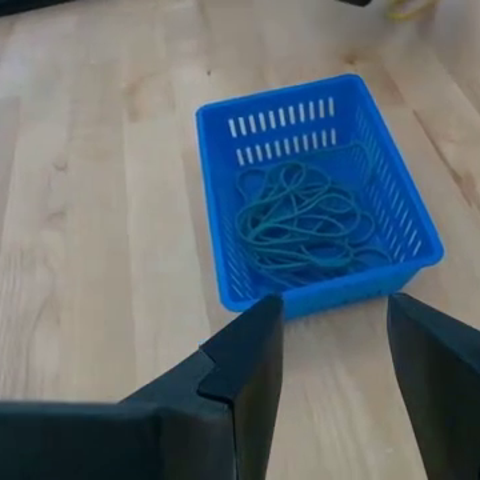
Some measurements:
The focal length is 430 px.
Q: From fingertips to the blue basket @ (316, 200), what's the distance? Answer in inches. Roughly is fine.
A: 7 inches, roughly.
